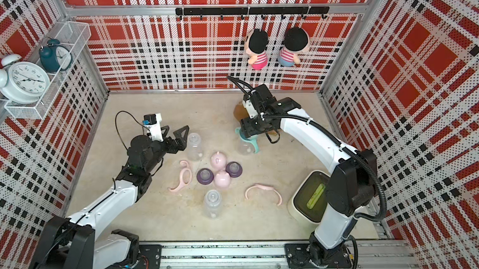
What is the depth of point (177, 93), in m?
1.289
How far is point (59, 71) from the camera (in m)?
0.719
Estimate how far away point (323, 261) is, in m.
0.677
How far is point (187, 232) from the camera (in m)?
0.808
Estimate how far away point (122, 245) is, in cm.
61.3
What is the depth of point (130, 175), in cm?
64.4
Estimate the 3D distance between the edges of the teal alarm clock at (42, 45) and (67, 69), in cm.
9.5
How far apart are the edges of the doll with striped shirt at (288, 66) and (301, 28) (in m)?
0.161
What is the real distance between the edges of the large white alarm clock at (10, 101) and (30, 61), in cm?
12.2
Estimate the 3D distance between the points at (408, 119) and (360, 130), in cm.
24.2
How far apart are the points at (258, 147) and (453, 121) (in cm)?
55.3
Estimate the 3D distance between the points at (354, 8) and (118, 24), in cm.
95.9
